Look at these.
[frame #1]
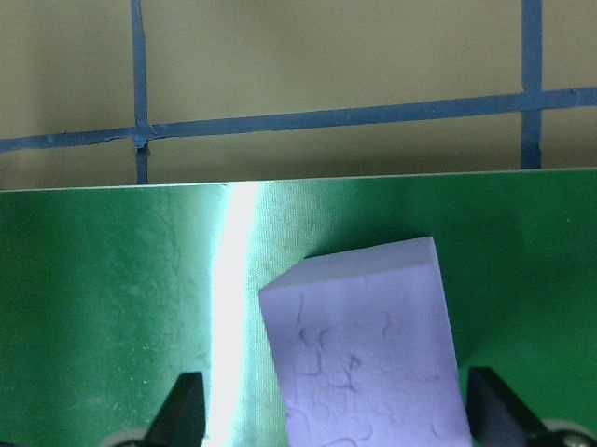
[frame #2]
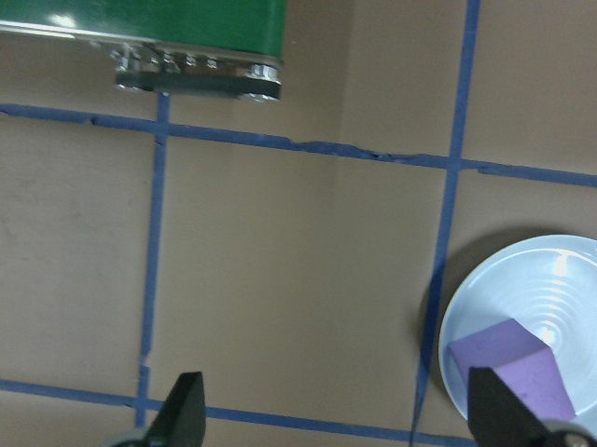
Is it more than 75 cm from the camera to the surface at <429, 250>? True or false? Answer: False
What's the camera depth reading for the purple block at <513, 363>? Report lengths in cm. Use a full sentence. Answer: The depth of the purple block at <513, 363> is 35.2 cm.
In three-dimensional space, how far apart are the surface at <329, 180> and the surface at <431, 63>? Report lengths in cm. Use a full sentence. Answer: The surface at <329, 180> and the surface at <431, 63> sit about 13.6 cm from each other.
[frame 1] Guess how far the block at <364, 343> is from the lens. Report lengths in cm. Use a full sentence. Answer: Seen from the camera, the block at <364, 343> lies at a depth of 14.0 cm.
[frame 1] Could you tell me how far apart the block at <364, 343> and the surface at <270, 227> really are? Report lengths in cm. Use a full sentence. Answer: The actual distance between the block at <364, 343> and the surface at <270, 227> is close to 8.3 cm.
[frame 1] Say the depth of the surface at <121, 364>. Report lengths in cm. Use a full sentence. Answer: Looking through the camera, the surface at <121, 364> is about 23.2 cm away.
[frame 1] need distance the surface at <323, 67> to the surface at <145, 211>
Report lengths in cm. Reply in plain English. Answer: Straight-line distance, the surface at <323, 67> to the surface at <145, 211>: 13.5 cm.
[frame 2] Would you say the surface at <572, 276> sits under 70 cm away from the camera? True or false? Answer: True
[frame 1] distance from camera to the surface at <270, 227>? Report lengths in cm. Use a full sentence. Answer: The distance from the camera to the surface at <270, 227> is 20.6 cm.
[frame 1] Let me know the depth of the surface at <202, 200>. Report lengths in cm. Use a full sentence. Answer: Seen from the camera, the surface at <202, 200> lies at a depth of 21.3 cm.
